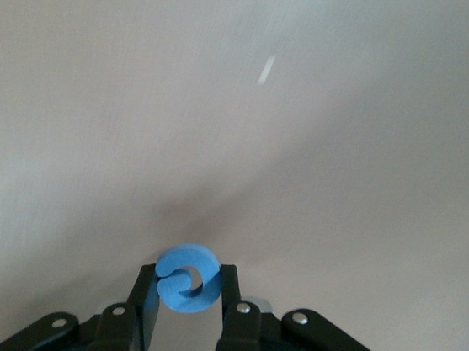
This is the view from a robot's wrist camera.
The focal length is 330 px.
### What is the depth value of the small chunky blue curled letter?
15 centimetres

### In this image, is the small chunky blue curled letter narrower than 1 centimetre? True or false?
false

